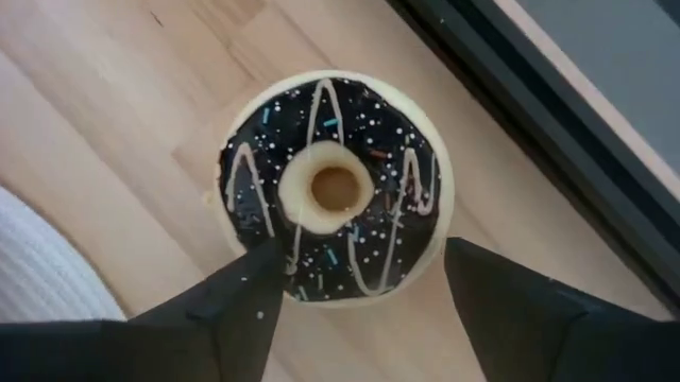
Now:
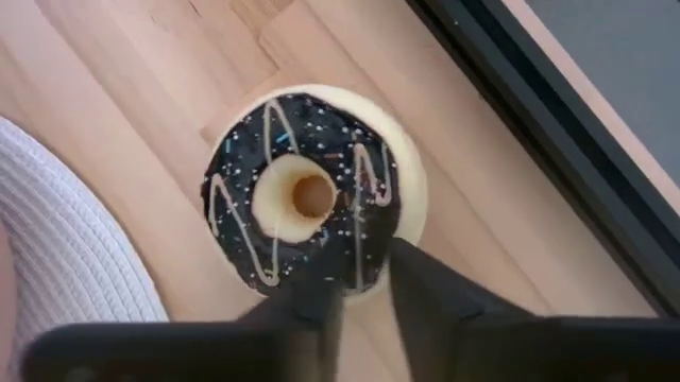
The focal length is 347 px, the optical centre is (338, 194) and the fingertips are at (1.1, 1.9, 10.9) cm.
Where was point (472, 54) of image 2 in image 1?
[461, 54]
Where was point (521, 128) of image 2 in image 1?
[516, 127]
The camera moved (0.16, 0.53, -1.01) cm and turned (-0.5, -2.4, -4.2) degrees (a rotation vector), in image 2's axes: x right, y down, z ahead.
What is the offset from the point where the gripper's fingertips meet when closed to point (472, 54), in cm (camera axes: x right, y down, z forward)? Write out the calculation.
In image 1: (461, 54)
Lens distortion: small
Without the rotation = (461, 54) rotated by (0.5, 2.4, 4.2) degrees = (488, 58)
Parallax in x = 488 - 472 = 16 px
Pixels from centre = 488 - 338 = 150 px
Depth = (focal length · move right - pixels from centre · move ahead) / parallax = (347 · 0.16 - 150 · (-1.01)) / 16 = (55.52 - (-151.5)) / 16 = 207.02 / 16 = 12.9 cm
Right of the camera = (x - centre x) · depth / focal length = (472 - 338) · 12.9 / 347 = 5.0 cm
Down from the camera = (y - centre y) · depth / focal length = (54 - 194) · 12.9 / 347 = -5.2 cm
Offset = (right, down, depth) - fingertips = (5.0, -5.2, 12.9) - (1.1, 1.9, 10.9) = (3.9, -7.1, 2.0) cm
Would closing now pinch that exact spot? no
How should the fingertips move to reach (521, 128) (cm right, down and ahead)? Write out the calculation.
In image 1: (516, 127)
Lens distortion: small
Without the rotation = (516, 127) rotated by (0.5, 2.4, 4.2) degrees = (540, 136)
Parallax in x = 540 - 521 = 19 px
Pixels from centre = 540 - 338 = 202 px
Depth = (focal length · move right - pixels from centre · move ahead) / parallax = (347 · 0.16 - 202 · (-1.01)) / 19 = (55.52 - (-204.02)) / 19 = 259.54 / 19 = 13.7 cm
Right of the camera = (x - centre x) · depth / focal length = (521 - 338) · 13.7 / 347 = 7.2 cm
Down from the camera = (y - centre y) · depth / focal length = (128 - 194) · 13.7 / 347 = -2.6 cm
Offset = (right, down, depth) - fingertips = (7.2, -2.6, 13.7) - (1.1, 1.9, 10.9) = (6.1, -4.5, 2.8) cm
Would closing now pinch that exact spot? no
